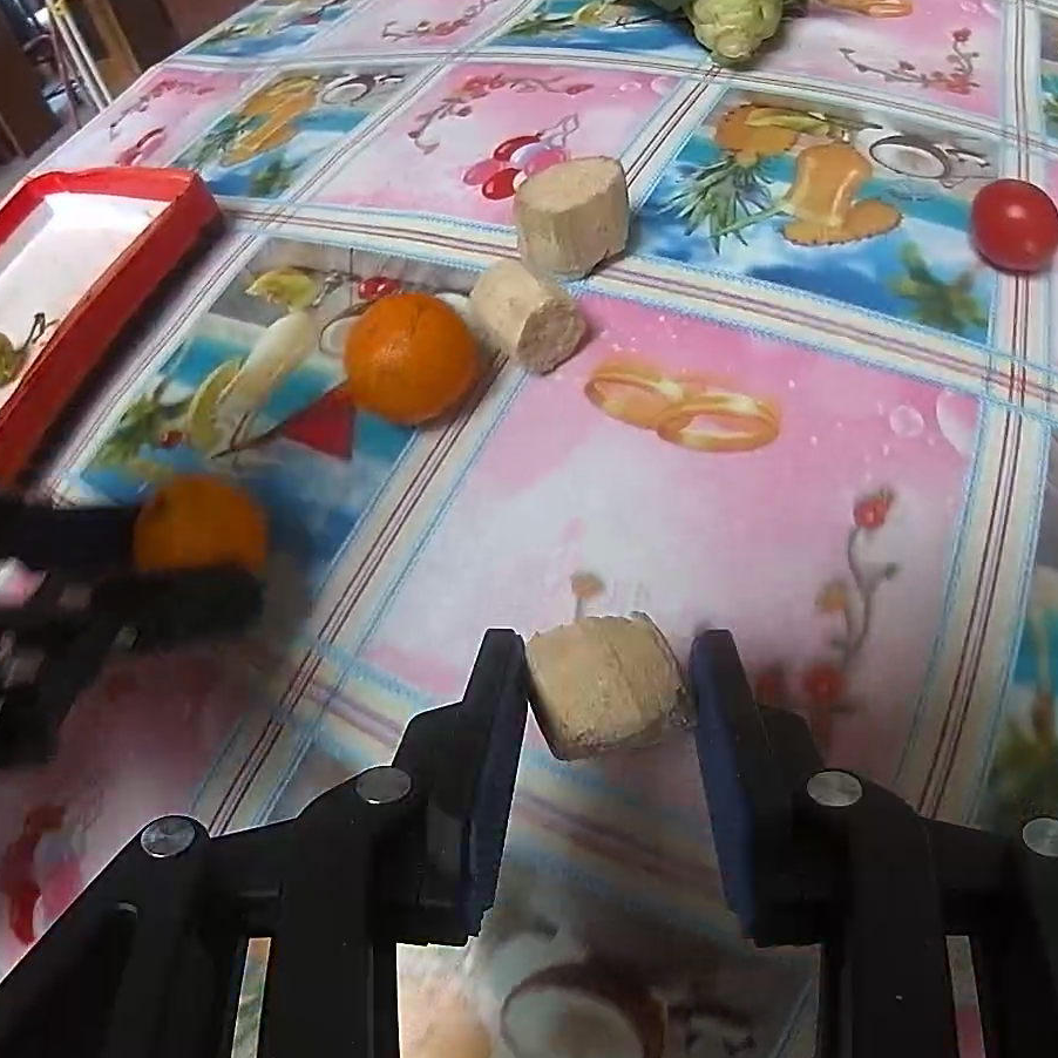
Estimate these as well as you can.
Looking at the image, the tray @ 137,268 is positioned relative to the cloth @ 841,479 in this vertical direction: up.
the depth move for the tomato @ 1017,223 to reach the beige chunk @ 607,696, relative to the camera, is closer
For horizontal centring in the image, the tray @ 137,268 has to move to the right.
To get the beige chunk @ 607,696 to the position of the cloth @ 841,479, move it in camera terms 2.3 in right, 1.1 in up and 2.8 in forward.
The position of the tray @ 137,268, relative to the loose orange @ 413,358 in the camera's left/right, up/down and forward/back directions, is 5.2 in left, 1.9 in up and 2.2 in forward.
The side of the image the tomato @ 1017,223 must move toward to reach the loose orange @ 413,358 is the left.
